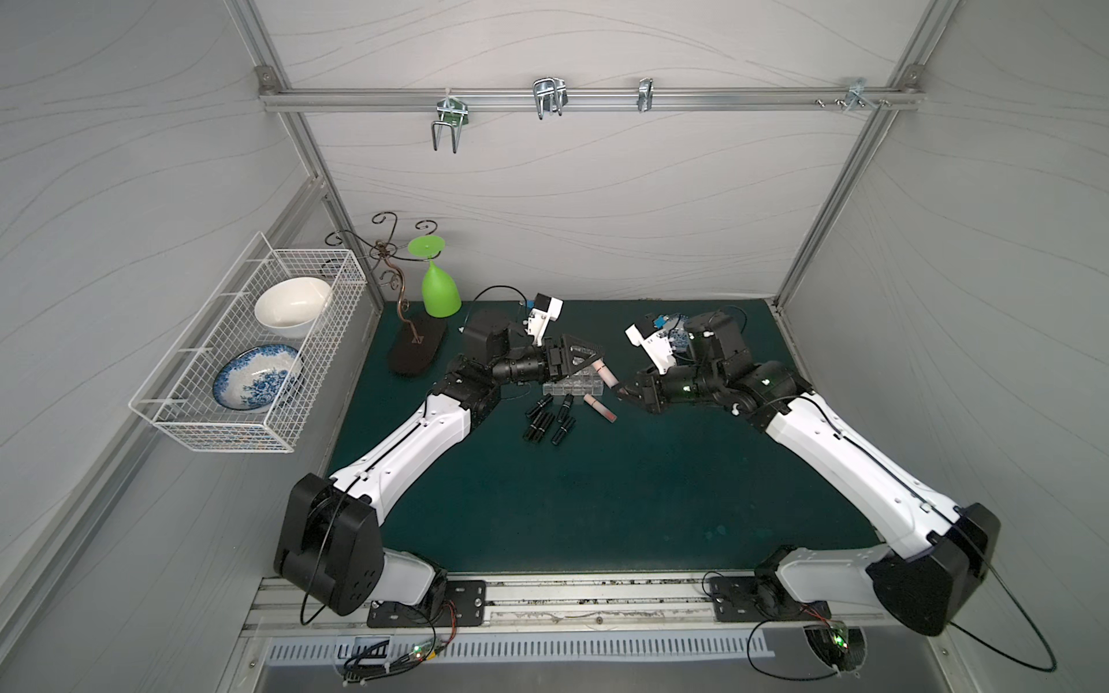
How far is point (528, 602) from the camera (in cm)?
76.0
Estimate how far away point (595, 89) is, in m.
0.83
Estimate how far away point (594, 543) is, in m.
0.82
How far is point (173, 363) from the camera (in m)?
0.60
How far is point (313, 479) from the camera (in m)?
0.44
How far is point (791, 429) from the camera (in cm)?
49.4
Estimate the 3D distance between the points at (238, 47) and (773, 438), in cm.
107.2
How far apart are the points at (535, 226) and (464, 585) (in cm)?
82.6
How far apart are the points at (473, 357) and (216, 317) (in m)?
0.41
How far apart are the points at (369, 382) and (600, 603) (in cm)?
73.6
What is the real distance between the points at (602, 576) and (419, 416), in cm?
48.3
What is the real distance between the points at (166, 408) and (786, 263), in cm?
134.3
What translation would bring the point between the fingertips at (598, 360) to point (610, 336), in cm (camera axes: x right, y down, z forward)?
1.5, -4.0, -4.8
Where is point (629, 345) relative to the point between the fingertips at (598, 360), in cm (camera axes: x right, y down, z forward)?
4.6, -2.5, -4.7
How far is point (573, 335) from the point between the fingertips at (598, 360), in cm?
7.9
